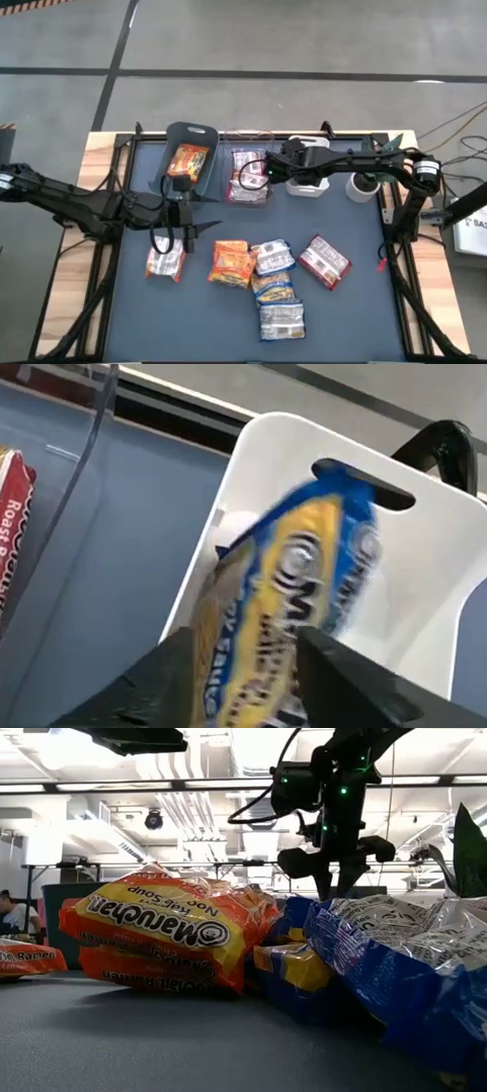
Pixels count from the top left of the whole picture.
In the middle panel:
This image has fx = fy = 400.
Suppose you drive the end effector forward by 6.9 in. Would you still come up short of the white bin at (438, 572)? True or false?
false
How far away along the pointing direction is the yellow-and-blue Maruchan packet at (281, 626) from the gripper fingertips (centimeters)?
Roughly 0.6 cm.
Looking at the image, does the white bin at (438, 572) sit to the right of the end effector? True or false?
true
